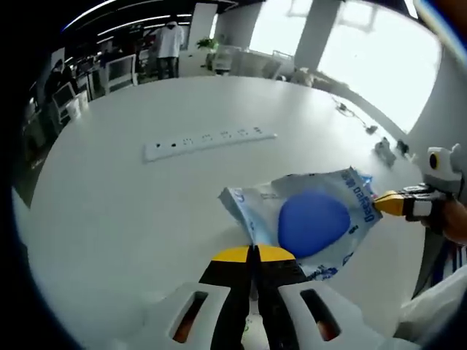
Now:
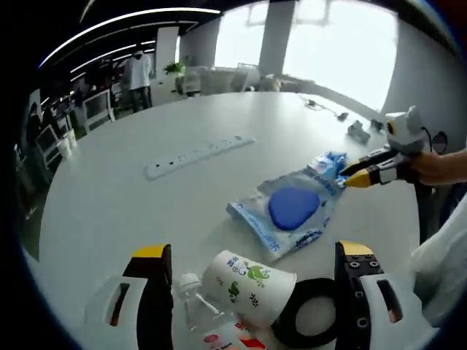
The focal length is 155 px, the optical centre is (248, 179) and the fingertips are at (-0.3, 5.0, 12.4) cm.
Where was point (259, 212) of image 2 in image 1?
[264, 218]
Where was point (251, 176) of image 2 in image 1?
[263, 174]
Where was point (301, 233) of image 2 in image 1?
[312, 267]
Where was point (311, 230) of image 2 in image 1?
[325, 266]
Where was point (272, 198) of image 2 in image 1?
[288, 203]
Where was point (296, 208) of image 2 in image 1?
[315, 227]
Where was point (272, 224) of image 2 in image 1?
[276, 241]
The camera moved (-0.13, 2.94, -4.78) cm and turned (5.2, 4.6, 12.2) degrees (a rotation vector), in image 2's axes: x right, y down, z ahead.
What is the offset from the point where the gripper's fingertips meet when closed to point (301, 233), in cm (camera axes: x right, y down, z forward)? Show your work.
Match in image 1: (312, 267)
Lens distortion: too large to triangulate
Depth ≈ 21.6 cm
Right of the camera ≈ 8.1 cm
Down from the camera ≈ 8.2 cm
Offset = (right, down, depth) − fingertips = (8.1, 8.2, 21.6) − (-0.3, 5.0, 12.4) = (8.4, 3.2, 9.2) cm
Between the fingers? no
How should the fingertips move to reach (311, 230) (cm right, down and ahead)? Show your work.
Match in image 1: (325, 266)
Lens distortion: too large to triangulate
Depth ≈ 22.4 cm
Right of the camera ≈ 10.1 cm
Down from the camera ≈ 8.1 cm
Offset = (right, down, depth) − fingertips = (10.1, 8.1, 22.4) − (-0.3, 5.0, 12.4) = (10.4, 3.1, 10.0) cm
Between the fingers? no
